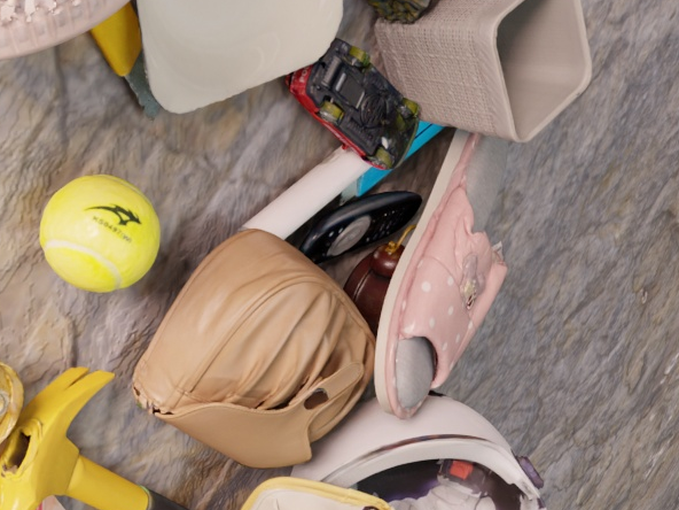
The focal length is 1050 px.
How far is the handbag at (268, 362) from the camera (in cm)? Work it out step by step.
Opposite edges: (319, 267), (200, 442)
True size ≈ 14.7 cm
Apparent size = √((319 - 200)² + (442 - 267)²) = 212 px
Depth = focal length · true size / apparent size = 1050 · 14.7 / 212 = 72.8 cm
